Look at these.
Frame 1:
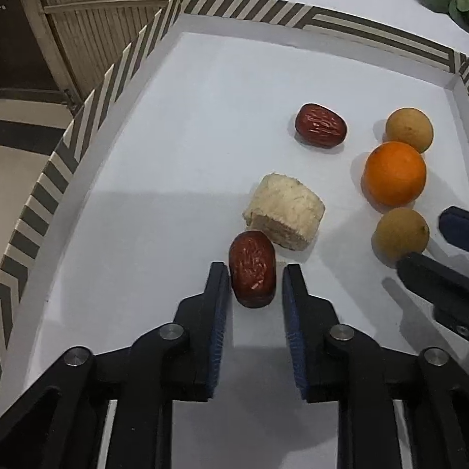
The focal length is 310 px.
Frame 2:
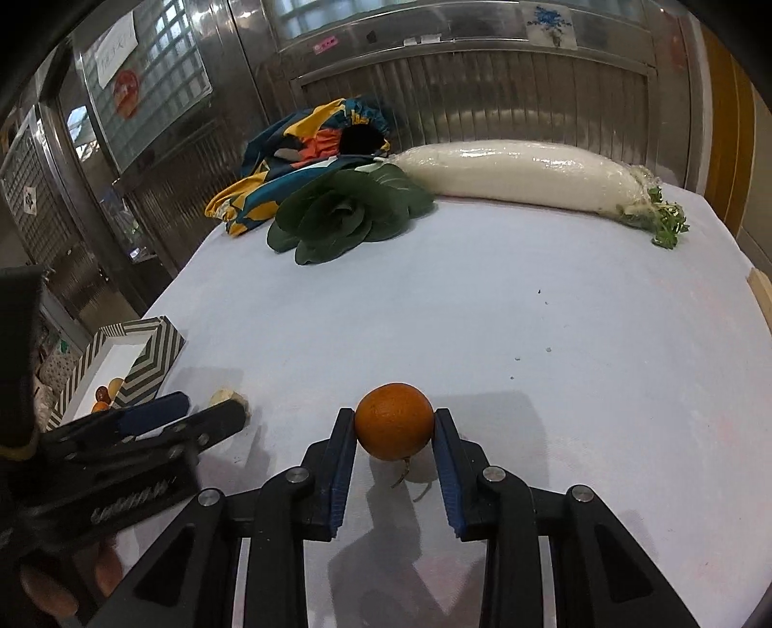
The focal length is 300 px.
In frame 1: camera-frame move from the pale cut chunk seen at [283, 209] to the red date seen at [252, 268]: 0.011 m left, 0.022 m down and 0.001 m forward
